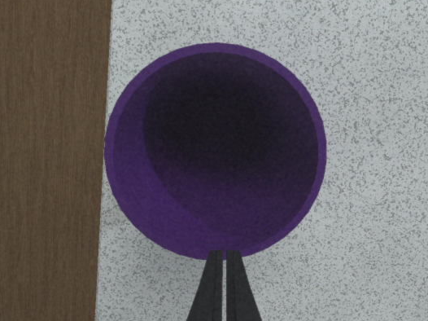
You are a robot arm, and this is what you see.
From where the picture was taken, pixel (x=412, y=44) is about 0.182 meters away.
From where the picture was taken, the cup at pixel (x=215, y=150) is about 0.196 meters away.
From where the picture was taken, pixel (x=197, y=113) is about 0.190 meters away.
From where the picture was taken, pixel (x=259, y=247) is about 0.113 meters away.
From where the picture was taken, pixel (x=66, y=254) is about 1.198 meters away.
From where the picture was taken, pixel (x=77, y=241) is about 1.185 meters away.
